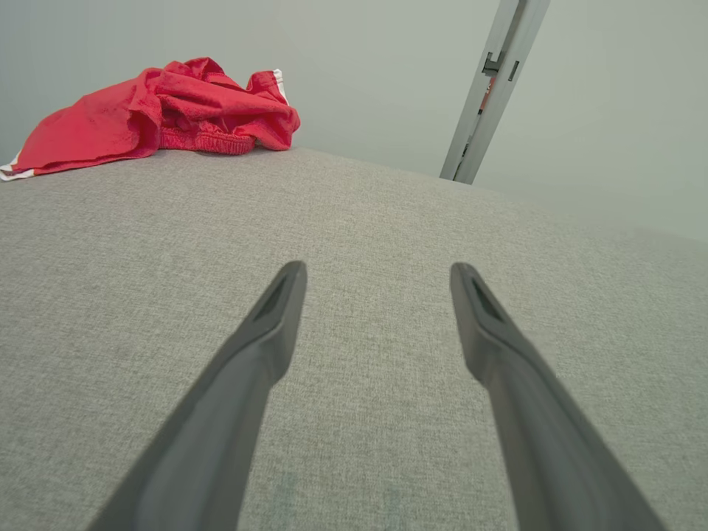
Prompt: How far is the surface at (446, 377) from where the picture was taken? (in centimetres) Reply in plain English.
Response: The photo places the surface at (446, 377) at a depth of 21 cm.

Prompt: What's the as-the-crow-flies distance from the surface at (480, 75) to the surface at (329, 367)? (in centimetres) Reply in plain English.
Response: Going straight from the surface at (480, 75) to the surface at (329, 367) covers 64 cm.

Prompt: Could you work out the distance between the surface at (19, 485) and the surface at (446, 346)? (in centimetres) Reply in plain English.
Response: The real-world distance between the surface at (19, 485) and the surface at (446, 346) is approximately 21 cm.

Prompt: The surface at (423, 113) and the surface at (401, 512): distance? (in centimetres) Reply in plain English.
Response: As the crow flies, the surface at (423, 113) to the surface at (401, 512) is 66 cm.

Prompt: How far off is the surface at (329, 367) from whoever took this picture? (in centimetres) Reply in plain English.
Response: As far as I can tell, the surface at (329, 367) is 20 cm from the camera.

Prompt: Is the surface at (423, 113) located more distant from the camera compared to the surface at (19, 485)? Write 1 for yes and 0 for no.
Response: 1

